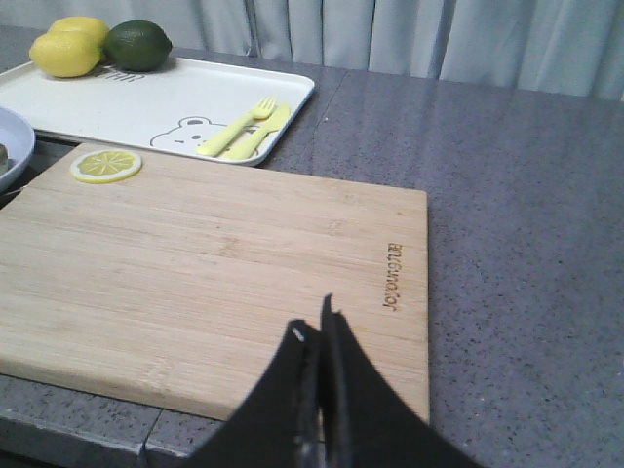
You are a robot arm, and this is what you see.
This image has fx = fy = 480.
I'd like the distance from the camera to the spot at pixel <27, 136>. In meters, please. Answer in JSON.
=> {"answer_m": 0.445}
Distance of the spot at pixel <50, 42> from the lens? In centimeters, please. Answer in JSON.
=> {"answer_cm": 61.1}
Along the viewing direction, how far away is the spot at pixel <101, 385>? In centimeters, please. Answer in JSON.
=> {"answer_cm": 25.8}
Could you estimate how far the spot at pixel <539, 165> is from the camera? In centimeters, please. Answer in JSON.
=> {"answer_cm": 52.0}
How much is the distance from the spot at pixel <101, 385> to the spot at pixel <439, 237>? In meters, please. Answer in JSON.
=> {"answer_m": 0.271}
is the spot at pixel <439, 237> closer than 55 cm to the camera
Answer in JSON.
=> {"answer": true}
